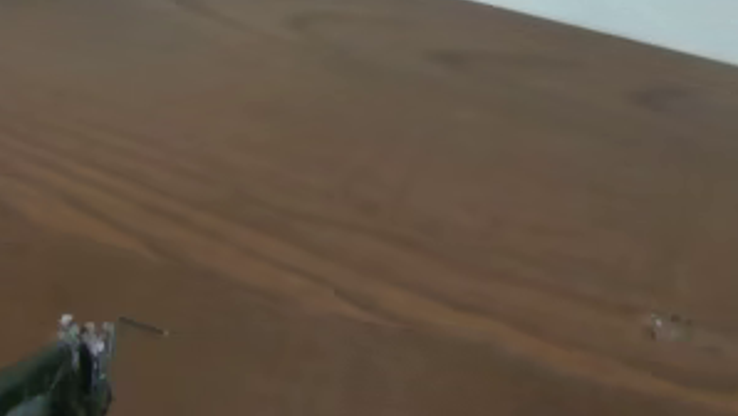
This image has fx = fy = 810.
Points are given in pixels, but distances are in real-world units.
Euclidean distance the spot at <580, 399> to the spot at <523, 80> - 259 mm
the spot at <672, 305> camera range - 355 mm
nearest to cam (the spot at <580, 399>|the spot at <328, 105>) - the spot at <580, 399>
